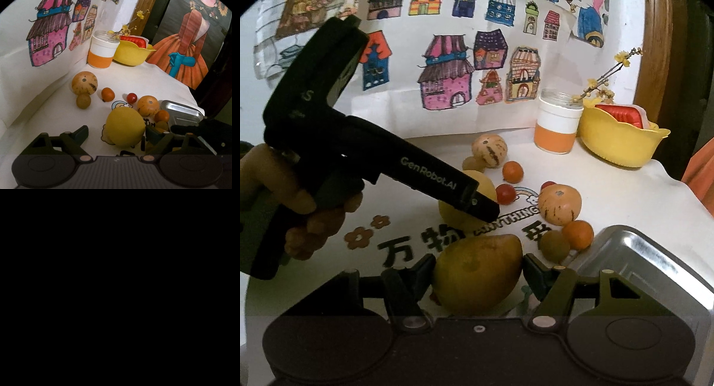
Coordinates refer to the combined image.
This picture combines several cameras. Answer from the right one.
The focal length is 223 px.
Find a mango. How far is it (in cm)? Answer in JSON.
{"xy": [477, 273], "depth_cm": 11.5}
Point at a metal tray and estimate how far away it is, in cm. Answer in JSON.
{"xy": [649, 261], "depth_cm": 18.7}
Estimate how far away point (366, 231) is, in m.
0.204
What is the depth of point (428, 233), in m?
0.212
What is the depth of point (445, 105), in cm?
28.9
